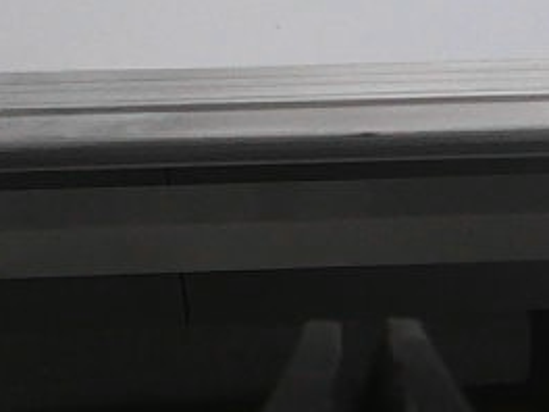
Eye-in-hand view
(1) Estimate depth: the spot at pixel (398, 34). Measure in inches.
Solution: About 9.5 inches.
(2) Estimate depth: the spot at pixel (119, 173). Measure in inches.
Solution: About 9.5 inches.
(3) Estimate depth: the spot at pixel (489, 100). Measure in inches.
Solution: About 9.2 inches.
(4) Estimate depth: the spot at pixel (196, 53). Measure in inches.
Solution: About 9.6 inches.
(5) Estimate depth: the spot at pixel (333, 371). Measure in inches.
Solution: About 3.9 inches.
